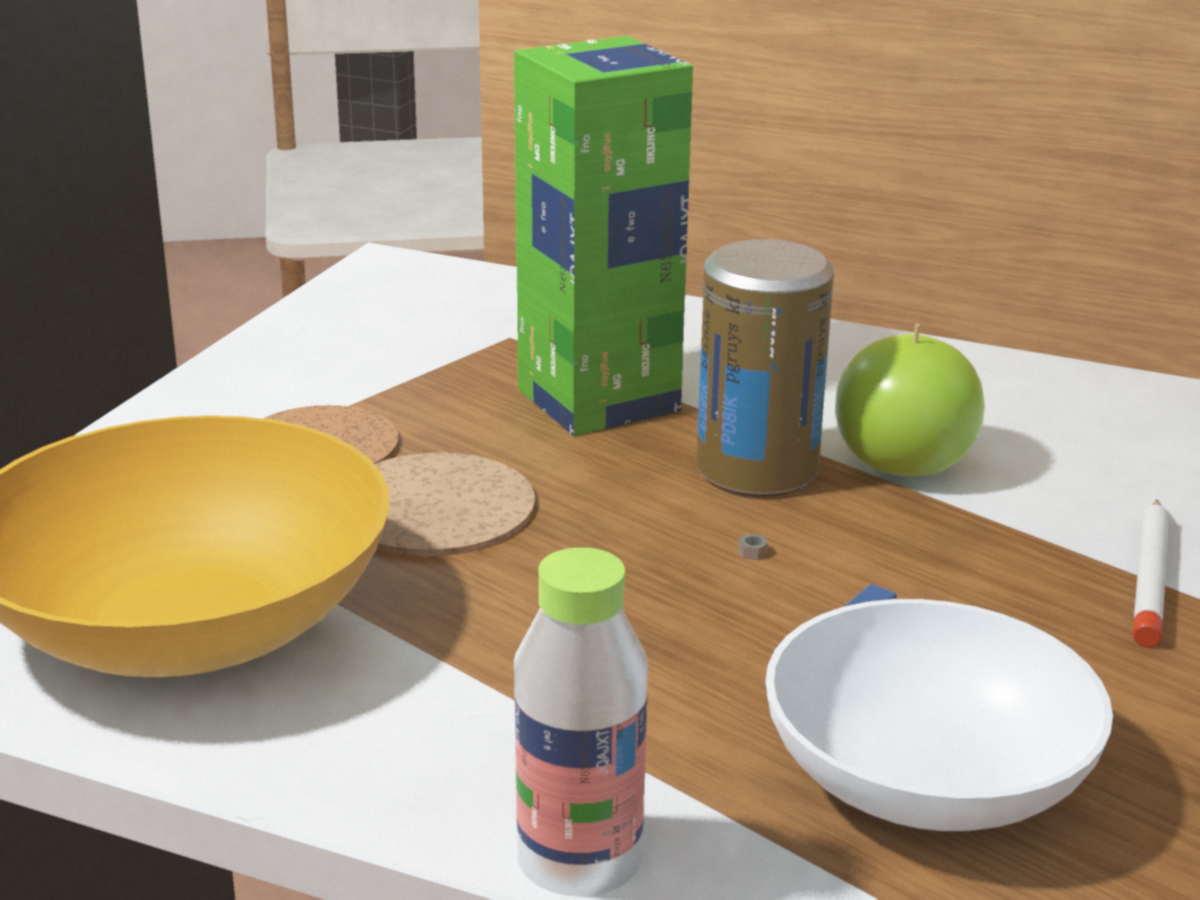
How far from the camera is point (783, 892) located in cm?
65.4

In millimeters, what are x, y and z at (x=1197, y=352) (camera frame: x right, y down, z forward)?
(431, -70, 1269)

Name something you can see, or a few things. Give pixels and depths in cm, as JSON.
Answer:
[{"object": "bowl", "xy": [183, 541], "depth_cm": 86.0}, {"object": "marker", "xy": [1151, 576], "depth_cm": 83.3}]

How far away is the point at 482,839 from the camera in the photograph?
67.9cm

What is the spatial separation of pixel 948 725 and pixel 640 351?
0.321m

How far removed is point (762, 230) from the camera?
4.466ft

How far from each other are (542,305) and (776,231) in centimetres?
42.0

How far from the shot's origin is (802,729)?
2.360ft

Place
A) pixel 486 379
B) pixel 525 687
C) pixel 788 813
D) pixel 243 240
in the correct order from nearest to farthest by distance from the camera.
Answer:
pixel 525 687
pixel 788 813
pixel 486 379
pixel 243 240

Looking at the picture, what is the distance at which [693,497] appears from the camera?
0.924m

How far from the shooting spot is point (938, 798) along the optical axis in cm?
64.2

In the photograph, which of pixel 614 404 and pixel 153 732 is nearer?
pixel 153 732

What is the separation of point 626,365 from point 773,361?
12.1 centimetres

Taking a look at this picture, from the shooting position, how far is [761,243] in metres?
0.915

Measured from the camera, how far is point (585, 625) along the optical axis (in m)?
0.609

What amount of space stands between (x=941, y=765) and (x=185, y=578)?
36.5 cm

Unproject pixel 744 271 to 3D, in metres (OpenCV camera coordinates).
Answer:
(0.072, -0.089, 0.879)

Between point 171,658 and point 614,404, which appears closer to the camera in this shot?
point 171,658
